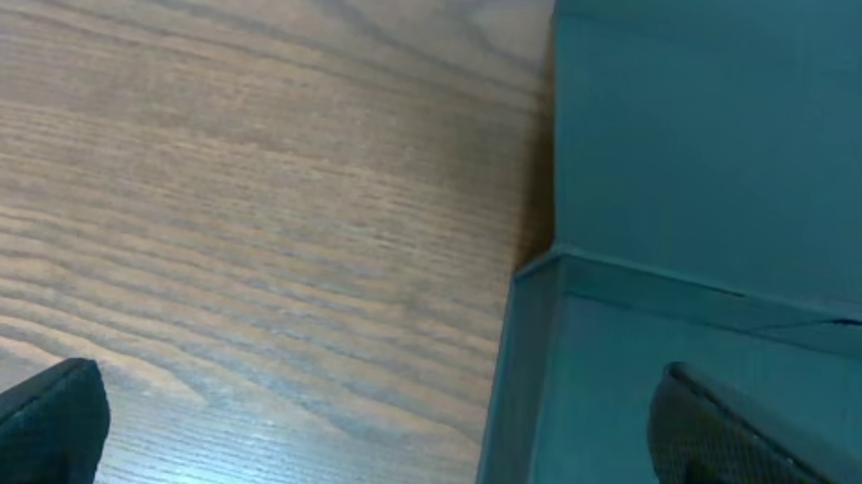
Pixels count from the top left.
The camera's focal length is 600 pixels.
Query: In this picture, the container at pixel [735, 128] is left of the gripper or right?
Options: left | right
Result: right
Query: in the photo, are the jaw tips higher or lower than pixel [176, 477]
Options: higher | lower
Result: higher
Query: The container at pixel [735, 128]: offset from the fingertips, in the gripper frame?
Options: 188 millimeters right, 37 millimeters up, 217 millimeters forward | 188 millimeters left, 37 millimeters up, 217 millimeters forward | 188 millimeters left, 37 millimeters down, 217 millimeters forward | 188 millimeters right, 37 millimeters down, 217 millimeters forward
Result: 188 millimeters right, 37 millimeters down, 217 millimeters forward
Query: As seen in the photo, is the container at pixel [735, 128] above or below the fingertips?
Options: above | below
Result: above
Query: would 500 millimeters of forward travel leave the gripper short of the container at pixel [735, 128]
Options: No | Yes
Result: No
